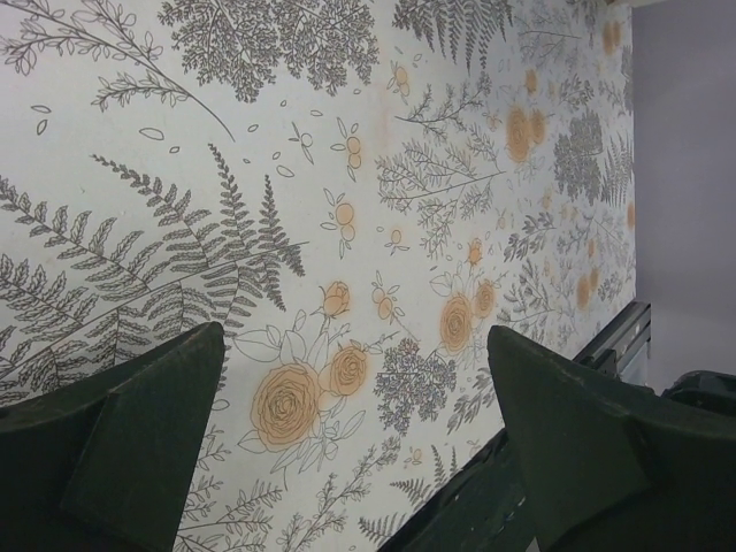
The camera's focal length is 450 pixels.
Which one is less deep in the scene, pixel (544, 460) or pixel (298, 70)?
pixel (544, 460)

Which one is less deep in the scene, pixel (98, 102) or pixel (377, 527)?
pixel (98, 102)

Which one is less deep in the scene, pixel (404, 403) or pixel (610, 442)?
pixel (610, 442)

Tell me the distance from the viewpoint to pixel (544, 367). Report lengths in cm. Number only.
10.3

